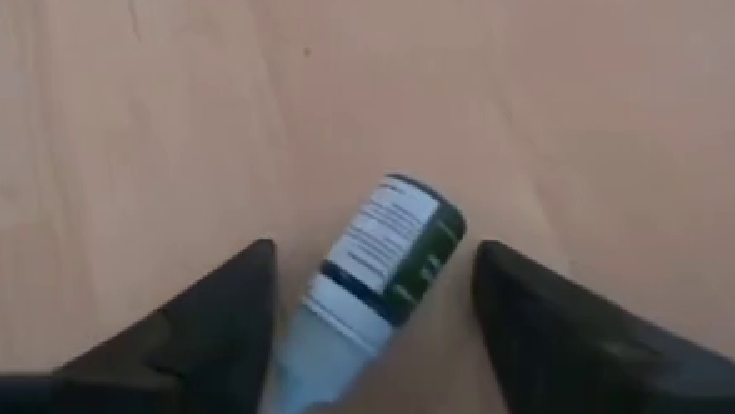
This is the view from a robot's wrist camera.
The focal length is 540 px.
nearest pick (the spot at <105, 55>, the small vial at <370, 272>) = small vial at <370, 272>
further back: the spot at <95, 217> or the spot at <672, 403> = spot at <95, 217>
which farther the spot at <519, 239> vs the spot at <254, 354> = spot at <519, 239>
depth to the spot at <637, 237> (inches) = 4
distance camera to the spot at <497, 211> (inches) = 4
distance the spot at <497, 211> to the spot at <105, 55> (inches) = 4
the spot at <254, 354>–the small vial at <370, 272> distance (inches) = 1
